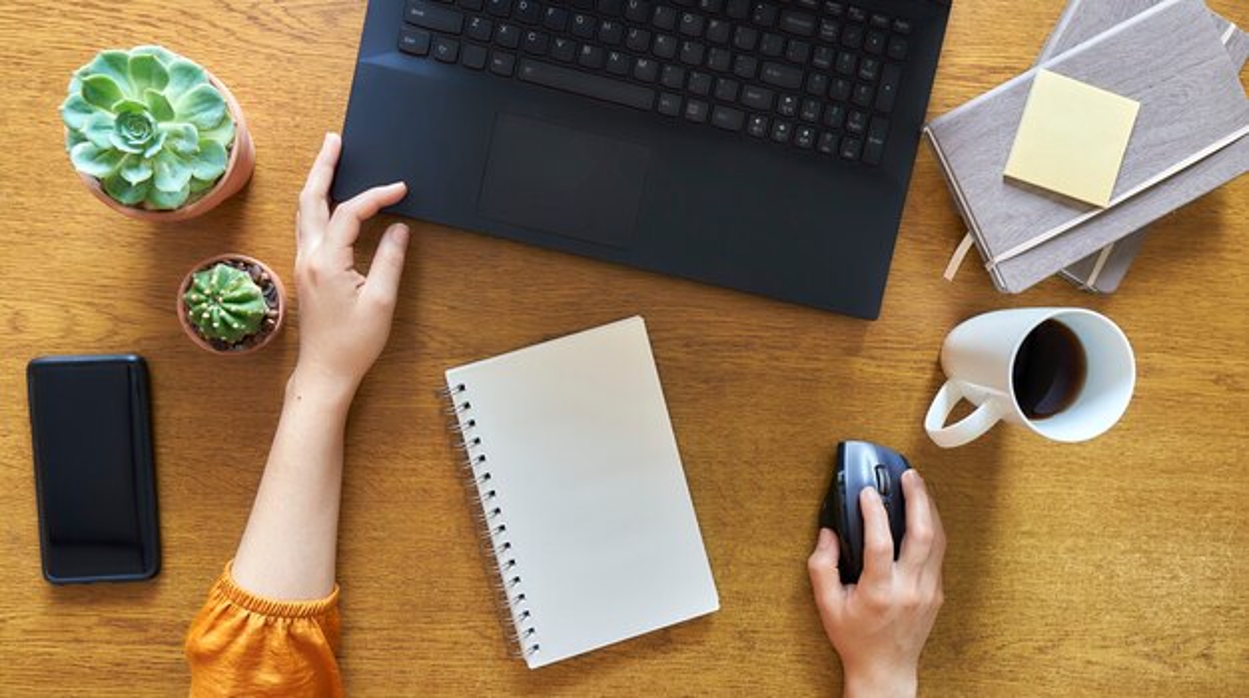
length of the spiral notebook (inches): 8.0
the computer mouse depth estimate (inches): 34.5
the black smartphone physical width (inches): 3.0
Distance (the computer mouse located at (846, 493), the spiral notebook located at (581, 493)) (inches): 6.9
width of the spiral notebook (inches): 5.4
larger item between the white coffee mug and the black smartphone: black smartphone
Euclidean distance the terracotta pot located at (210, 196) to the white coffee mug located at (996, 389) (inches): 19.4
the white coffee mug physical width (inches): 3.0
